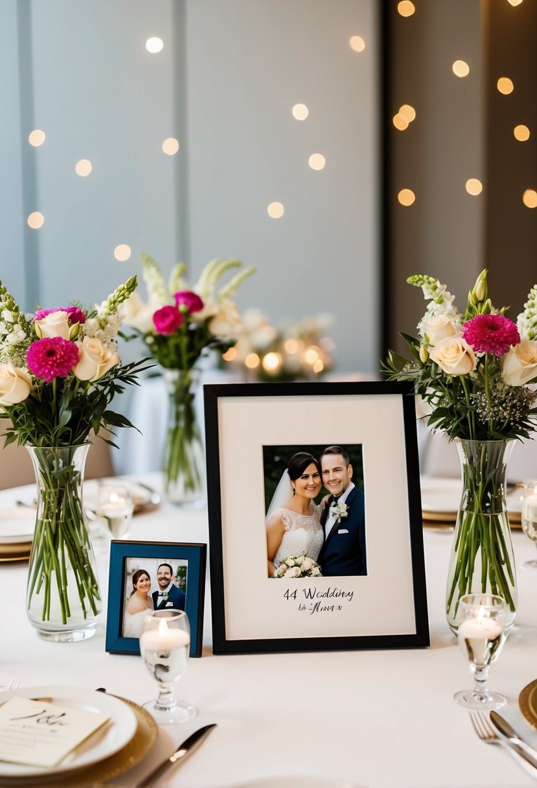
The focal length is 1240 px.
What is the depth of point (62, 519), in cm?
129.1
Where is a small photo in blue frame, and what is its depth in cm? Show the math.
Position in the image: (153, 590)
Endpoints: (105, 648), (200, 544)
Size in pixels = √((200 − 105)² + (648 − 544)²) = 141 px
Physical size ≈ 14.2 cm
Depth = focal length × physical size ÷ size in pixels = 1240 × 14.2 ÷ 141 = 124.9 cm
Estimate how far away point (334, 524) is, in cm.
128.1
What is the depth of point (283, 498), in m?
1.28
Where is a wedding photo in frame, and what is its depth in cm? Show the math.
Position in the image: (315, 517)
Endpoints: (300, 385), (327, 649)
Size in pixels = √((327 − 300)² + (649 − 385)²) = 265 px
Physical size ≈ 27.5 cm
Depth = focal length × physical size ÷ size in pixels = 1240 × 27.5 ÷ 265 = 128.7 cm
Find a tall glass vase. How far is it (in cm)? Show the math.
Position in the image: (62, 549)
Endpoints: (57, 448), (65, 641)
Size in pixels = √((65 − 57)² + (641 − 448)²) = 193 px
Physical size ≈ 20.0 cm
Depth = focal length × physical size ÷ size in pixels = 1240 × 20.0 ÷ 193 = 128.5 cm
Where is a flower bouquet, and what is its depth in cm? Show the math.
Position in the image: (479, 420)
Endpoints: (482, 272), (507, 625)
Size in pixels = √((507 − 482)² + (625 − 272)²) = 354 px
Physical size ≈ 35.9 cm
Depth = focal length × physical size ÷ size in pixels = 1240 × 35.9 ÷ 354 = 125.8 cm
